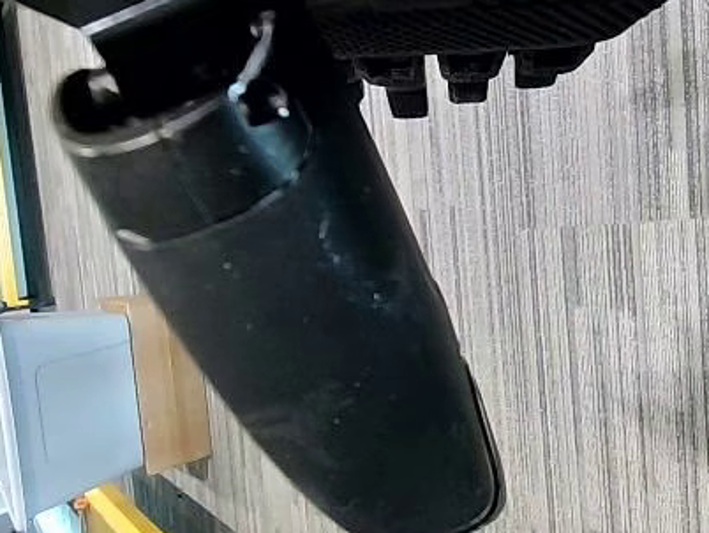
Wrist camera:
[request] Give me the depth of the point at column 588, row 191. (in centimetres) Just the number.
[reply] 68.0
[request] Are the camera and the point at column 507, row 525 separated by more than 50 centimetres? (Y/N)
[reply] Y.
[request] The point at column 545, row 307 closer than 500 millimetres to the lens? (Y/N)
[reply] N.
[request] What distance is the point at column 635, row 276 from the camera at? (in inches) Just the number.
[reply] 25.3
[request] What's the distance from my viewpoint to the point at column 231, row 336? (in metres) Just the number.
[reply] 0.072
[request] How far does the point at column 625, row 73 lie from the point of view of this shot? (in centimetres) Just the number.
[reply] 62.5
